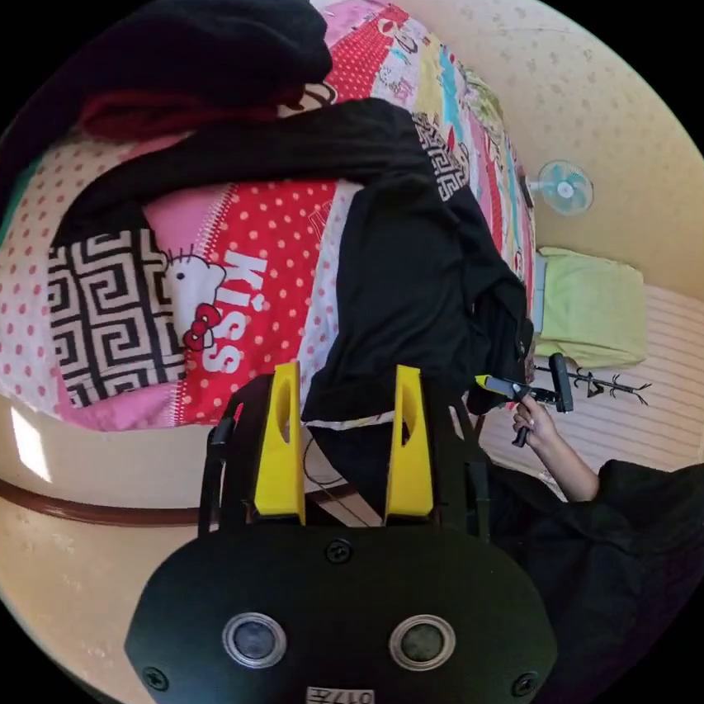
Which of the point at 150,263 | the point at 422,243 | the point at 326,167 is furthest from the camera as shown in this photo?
the point at 422,243

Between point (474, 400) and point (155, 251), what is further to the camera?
point (474, 400)

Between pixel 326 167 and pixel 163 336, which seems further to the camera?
pixel 326 167

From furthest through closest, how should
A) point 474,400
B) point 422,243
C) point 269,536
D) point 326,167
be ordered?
point 474,400
point 422,243
point 326,167
point 269,536

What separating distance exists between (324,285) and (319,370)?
85mm

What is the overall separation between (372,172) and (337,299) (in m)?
0.16

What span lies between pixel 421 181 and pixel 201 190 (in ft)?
0.83

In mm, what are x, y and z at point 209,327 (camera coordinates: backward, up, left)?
(-163, 21, 112)

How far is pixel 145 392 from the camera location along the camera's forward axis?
0.14 m

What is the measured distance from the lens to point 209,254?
0.512 feet

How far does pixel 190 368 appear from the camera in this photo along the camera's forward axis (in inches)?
6.25

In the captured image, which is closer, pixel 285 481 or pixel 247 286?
pixel 285 481

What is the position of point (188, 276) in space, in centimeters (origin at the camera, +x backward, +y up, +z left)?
(-14.8, 6.0, 12.4)

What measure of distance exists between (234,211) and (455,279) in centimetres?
35.3

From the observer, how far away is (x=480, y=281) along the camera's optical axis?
0.41 metres

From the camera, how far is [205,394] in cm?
17.2

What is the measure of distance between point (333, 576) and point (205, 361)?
0.18 meters

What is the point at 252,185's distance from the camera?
0.565 feet

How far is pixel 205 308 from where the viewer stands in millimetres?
159

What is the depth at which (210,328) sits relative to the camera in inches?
6.43

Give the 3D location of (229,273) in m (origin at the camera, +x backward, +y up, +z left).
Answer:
(-0.168, 0.065, 0.098)

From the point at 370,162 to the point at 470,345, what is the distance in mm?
364

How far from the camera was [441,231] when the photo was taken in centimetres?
32.6
